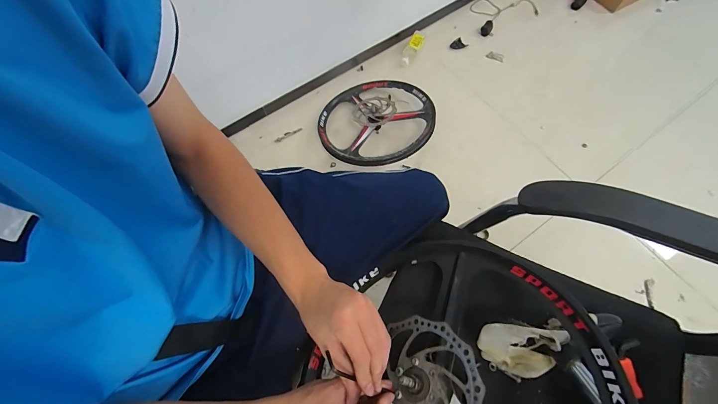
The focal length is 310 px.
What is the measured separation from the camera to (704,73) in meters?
1.28

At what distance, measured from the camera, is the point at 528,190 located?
409 millimetres

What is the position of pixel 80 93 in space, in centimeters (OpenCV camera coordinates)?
(-18.8, -7.3, 21.1)

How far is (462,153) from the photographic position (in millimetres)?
1160

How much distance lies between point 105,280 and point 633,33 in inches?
79.77

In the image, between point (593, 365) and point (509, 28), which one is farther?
point (509, 28)

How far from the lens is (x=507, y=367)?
0.46 metres

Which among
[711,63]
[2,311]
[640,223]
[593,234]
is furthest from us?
[711,63]

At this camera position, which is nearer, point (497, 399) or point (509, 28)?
point (497, 399)

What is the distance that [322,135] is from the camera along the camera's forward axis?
1.12m

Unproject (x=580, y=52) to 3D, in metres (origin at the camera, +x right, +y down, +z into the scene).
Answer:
(1.035, -0.697, 1.462)

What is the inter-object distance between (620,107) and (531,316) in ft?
4.80

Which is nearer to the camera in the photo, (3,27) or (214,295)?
(3,27)

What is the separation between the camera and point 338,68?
1322 mm

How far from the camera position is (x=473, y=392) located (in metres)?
0.34

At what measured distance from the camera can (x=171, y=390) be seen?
0.38m

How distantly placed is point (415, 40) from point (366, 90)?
1.044 ft

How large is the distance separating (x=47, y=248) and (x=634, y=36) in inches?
80.13

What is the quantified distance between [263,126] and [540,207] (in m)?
1.04

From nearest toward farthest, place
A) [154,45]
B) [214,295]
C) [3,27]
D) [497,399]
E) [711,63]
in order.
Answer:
[3,27] < [154,45] < [214,295] < [497,399] < [711,63]

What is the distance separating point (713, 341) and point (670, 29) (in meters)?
1.58

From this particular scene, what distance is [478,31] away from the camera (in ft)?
4.51

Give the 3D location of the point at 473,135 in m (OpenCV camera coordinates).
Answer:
(0.431, -0.251, 1.174)
